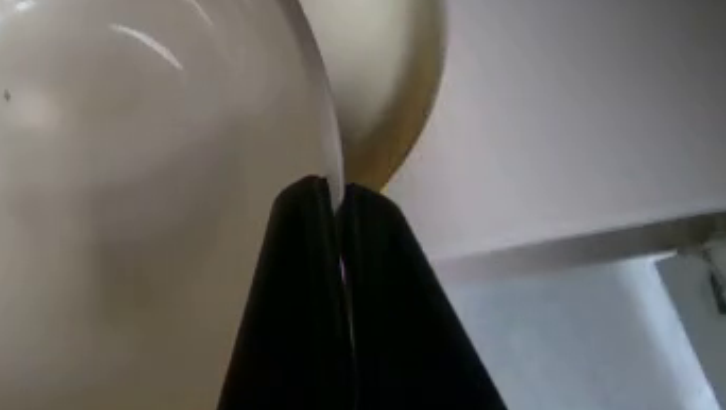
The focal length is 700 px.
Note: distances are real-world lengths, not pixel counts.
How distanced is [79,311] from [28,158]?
0.046m

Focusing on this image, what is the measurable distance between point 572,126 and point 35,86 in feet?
0.562

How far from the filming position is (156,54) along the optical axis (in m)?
0.176

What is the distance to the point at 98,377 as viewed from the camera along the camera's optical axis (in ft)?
0.586

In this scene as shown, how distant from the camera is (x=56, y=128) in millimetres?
186

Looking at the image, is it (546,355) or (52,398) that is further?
(546,355)

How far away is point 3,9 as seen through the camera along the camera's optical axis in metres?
0.177

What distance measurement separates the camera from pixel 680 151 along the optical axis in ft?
0.783

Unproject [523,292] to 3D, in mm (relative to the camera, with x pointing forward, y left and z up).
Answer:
(646, -142, -79)

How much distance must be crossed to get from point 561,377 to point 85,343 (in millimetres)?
521

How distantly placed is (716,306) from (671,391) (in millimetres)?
195

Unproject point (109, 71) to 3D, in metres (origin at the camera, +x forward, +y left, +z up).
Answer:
(0.181, 0.068, 0.036)

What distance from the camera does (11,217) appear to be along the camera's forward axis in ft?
0.621

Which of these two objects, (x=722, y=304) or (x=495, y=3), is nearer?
(x=495, y=3)

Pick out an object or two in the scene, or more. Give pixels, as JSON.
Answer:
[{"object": "smaller bowl", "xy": [374, 1]}]

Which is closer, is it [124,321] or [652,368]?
[124,321]

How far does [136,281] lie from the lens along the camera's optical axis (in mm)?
186

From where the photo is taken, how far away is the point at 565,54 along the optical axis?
0.244 meters
